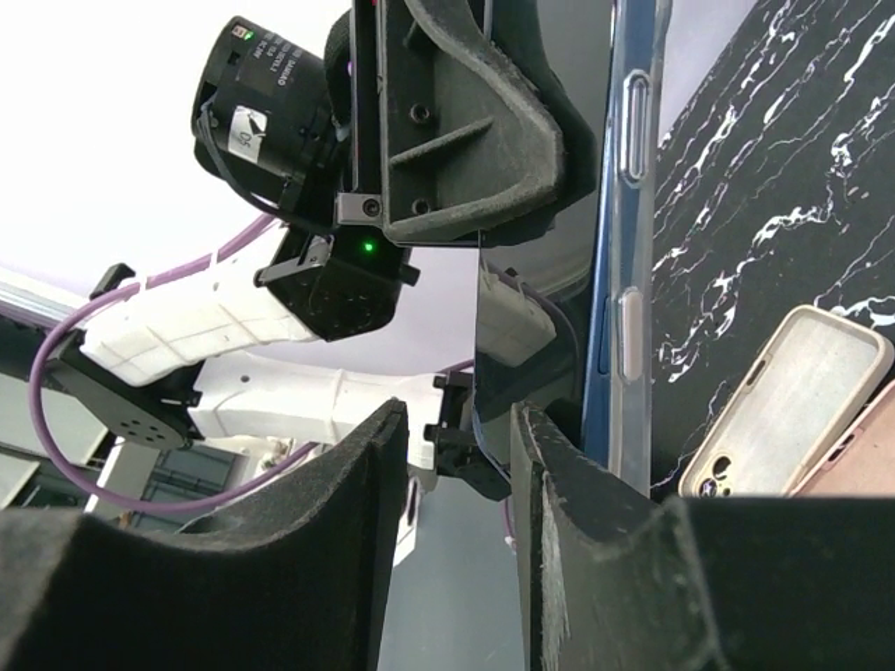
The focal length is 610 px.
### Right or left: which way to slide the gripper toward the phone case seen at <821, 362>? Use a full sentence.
Relative to the end effector, the phone case seen at <821, 362> falls on the right.

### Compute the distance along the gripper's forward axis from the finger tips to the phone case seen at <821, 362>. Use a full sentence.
Moving straight along its axis, the tool tip reaches the level of the phone case seen at <821, 362> after 0.136 meters.

